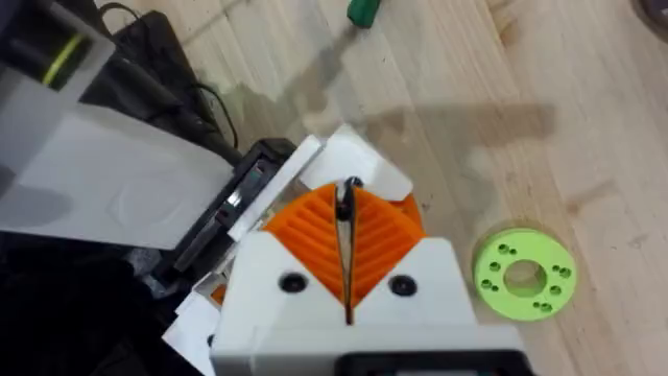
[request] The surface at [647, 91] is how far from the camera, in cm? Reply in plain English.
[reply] The camera is separated from the surface at [647, 91] by 32.6 cm.
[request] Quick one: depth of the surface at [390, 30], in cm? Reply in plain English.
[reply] Along the camera's viewing axis, the surface at [390, 30] is 35.8 cm out.
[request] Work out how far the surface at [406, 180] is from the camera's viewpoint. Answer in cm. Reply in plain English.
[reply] The surface at [406, 180] has a depth from the camera of 20.9 cm.
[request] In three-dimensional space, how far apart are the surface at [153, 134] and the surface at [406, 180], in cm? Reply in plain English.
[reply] Going straight from the surface at [153, 134] to the surface at [406, 180] covers 12.7 cm.
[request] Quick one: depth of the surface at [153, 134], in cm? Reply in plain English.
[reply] The z-distance from the camera to the surface at [153, 134] is 16.9 cm.
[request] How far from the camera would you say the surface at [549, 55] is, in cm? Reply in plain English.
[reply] The surface at [549, 55] appears at a camera distance of 33.6 cm.
